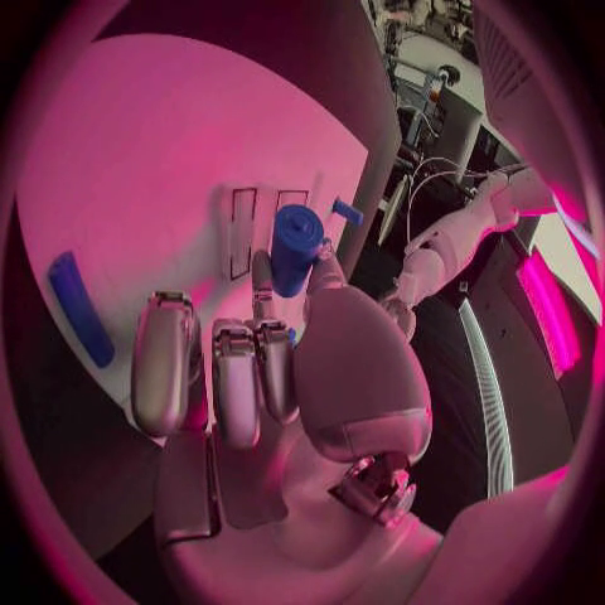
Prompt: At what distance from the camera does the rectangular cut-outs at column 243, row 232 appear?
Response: About 0.111 m

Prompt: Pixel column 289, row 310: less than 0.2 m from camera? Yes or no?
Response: No

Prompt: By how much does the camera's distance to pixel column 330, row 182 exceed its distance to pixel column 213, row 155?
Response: About 0.115 m

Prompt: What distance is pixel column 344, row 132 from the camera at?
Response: About 0.164 m

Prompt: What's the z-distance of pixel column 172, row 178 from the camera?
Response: About 0.064 m

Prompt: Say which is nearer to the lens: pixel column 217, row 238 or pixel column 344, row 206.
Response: Pixel column 217, row 238

